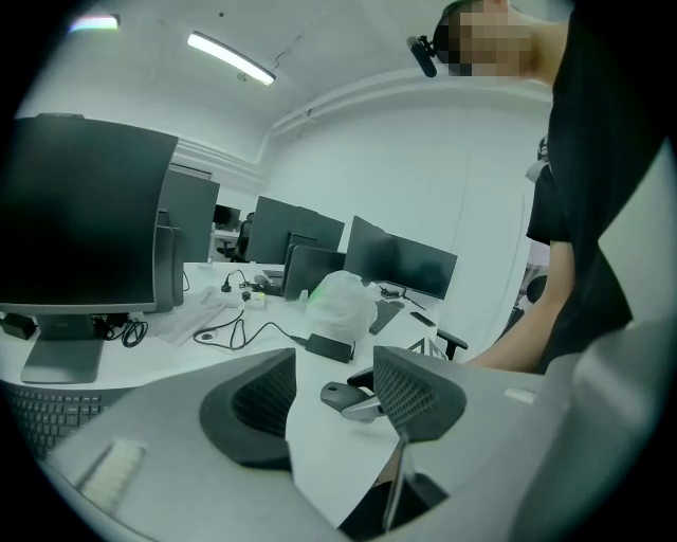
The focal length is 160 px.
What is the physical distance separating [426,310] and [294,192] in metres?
2.461

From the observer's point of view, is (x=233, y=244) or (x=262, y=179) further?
(x=262, y=179)

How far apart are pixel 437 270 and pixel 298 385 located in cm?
117.8

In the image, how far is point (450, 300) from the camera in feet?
3.613

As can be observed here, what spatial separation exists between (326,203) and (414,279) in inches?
56.99

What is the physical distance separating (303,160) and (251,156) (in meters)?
0.998

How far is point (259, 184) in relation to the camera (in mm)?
2930

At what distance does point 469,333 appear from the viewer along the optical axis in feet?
3.207

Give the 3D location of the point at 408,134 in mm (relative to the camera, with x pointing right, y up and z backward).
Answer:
(753, 1448, -1322)

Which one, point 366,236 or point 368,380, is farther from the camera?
point 366,236

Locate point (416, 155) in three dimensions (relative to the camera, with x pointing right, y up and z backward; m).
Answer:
(0.771, 1.142, -1.289)

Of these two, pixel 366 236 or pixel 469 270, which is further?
pixel 469 270

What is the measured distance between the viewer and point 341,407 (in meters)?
0.257

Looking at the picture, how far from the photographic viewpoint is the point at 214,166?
7.153 feet

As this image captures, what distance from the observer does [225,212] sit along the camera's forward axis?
2.587m

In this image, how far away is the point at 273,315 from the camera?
54.2 cm

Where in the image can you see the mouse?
(341, 395)

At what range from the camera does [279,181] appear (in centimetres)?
273.0
